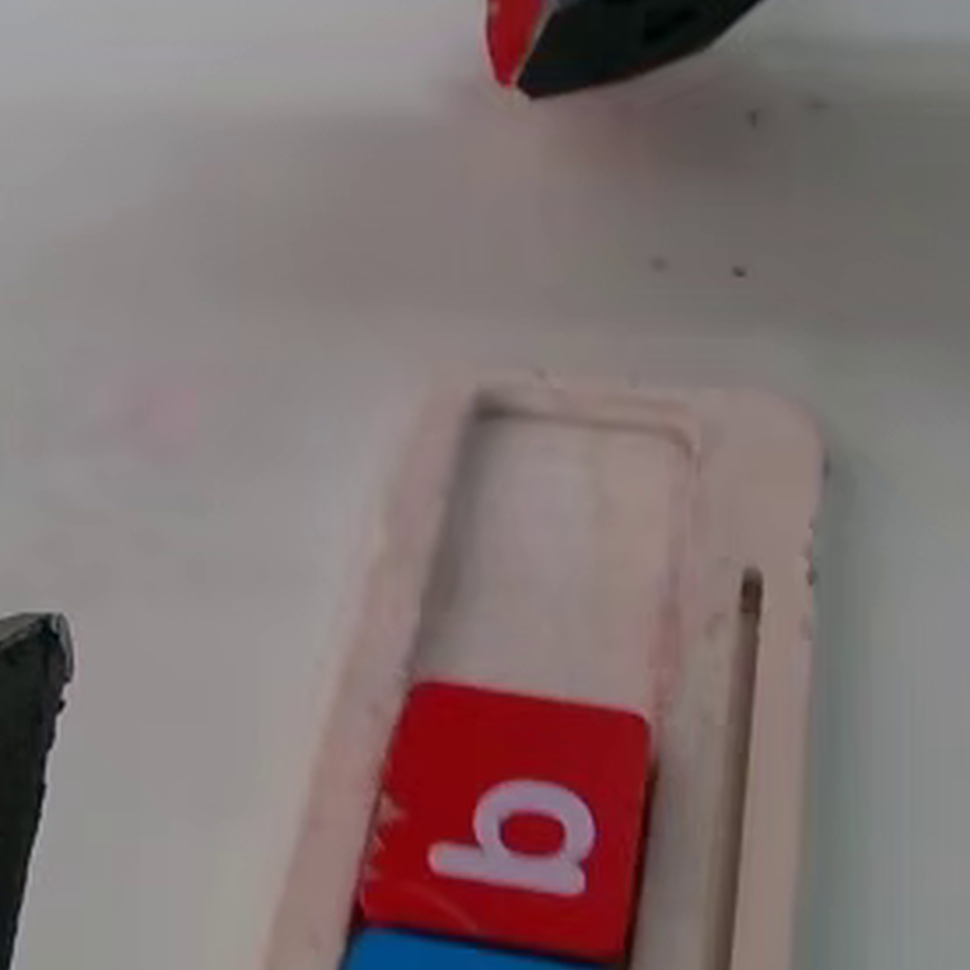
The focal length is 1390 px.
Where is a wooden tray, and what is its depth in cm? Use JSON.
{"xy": [586, 541], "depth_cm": 19.3}
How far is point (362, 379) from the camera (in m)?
0.214
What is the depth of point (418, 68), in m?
0.254
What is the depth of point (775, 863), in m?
0.163
